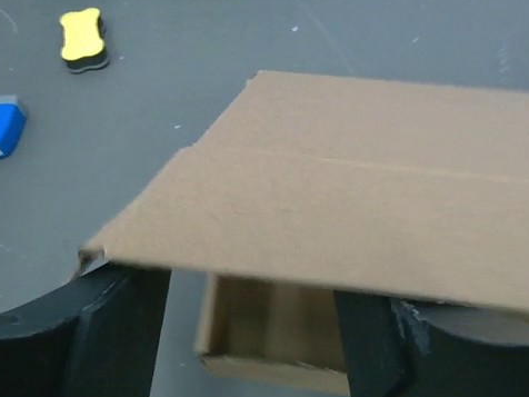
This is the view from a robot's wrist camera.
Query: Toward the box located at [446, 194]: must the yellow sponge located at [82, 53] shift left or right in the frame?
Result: right
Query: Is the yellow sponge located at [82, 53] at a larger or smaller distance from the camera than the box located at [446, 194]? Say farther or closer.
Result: farther
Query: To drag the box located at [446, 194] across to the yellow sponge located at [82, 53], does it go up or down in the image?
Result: up
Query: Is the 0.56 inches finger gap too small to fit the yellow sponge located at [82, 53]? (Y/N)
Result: Y
